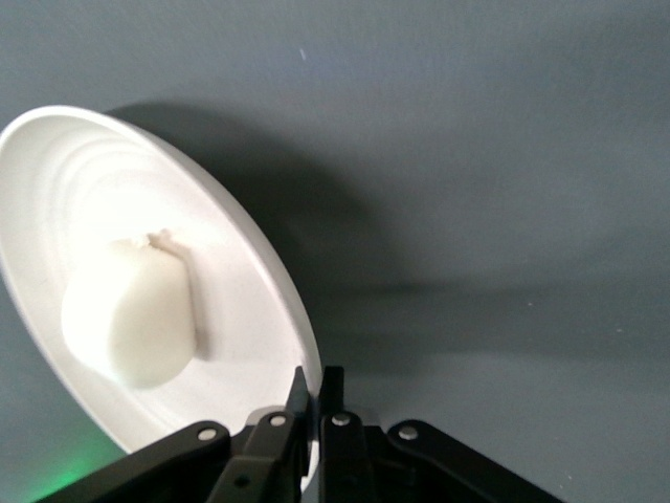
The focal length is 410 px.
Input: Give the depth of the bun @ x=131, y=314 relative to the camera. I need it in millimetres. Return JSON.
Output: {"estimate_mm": 158}
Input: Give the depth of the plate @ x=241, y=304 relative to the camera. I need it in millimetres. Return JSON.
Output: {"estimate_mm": 167}
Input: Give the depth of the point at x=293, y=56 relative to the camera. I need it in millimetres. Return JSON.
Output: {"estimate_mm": 137}
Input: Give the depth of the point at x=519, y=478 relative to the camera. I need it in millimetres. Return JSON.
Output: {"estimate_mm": 93}
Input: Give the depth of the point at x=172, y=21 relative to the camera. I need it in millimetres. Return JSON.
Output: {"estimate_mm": 139}
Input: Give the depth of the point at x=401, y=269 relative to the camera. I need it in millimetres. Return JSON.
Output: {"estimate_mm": 172}
